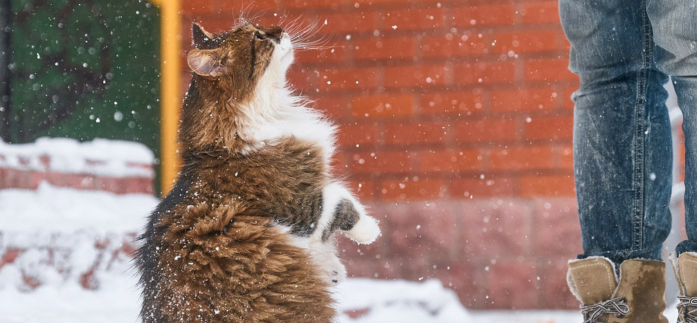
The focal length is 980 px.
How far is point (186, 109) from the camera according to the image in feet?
7.10

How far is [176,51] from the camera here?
5.72 metres

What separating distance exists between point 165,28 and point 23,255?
7.96ft

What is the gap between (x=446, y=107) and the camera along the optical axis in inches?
205

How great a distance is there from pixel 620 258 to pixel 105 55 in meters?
3.97

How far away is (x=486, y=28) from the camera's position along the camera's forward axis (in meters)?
5.14

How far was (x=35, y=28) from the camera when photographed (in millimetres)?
5049

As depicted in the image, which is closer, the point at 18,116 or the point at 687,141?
the point at 687,141

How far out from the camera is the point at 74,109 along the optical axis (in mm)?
5188

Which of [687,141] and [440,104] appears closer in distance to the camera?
[687,141]

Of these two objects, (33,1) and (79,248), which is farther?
(33,1)

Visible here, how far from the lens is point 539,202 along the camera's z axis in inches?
196

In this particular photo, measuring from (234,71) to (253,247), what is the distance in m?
0.56

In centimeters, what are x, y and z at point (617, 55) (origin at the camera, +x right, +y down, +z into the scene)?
(55, -22, 201)

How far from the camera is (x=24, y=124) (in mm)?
4943

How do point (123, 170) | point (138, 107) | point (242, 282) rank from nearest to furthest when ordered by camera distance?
point (242, 282)
point (123, 170)
point (138, 107)

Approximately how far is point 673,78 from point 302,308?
836mm

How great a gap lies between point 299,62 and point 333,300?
3680 millimetres

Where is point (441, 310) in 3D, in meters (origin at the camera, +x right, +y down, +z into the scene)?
(0.45, 0.72, 4.73)

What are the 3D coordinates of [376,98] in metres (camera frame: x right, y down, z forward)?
(0.15, -0.34, 5.32)

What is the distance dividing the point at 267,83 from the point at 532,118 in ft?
9.95

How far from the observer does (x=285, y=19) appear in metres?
5.30

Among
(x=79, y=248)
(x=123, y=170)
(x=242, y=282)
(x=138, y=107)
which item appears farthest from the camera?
(x=138, y=107)
